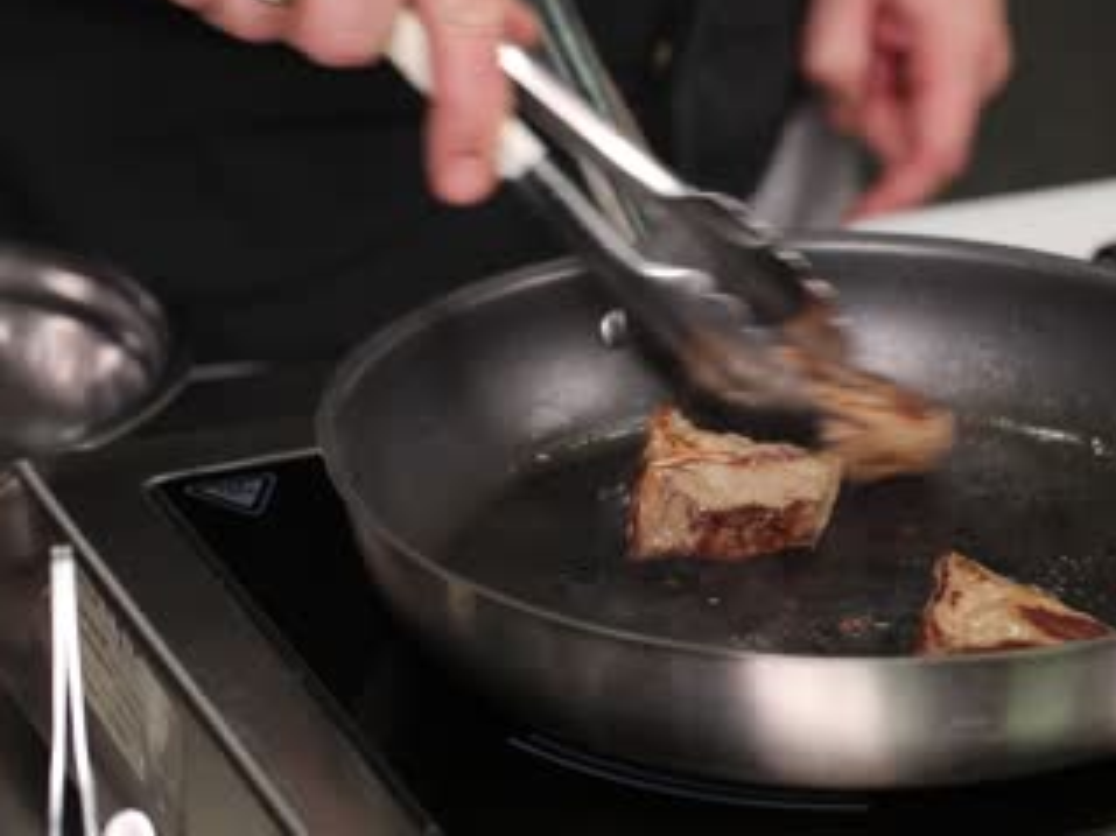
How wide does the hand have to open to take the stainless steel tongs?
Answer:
4cm
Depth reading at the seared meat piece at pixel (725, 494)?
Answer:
115cm
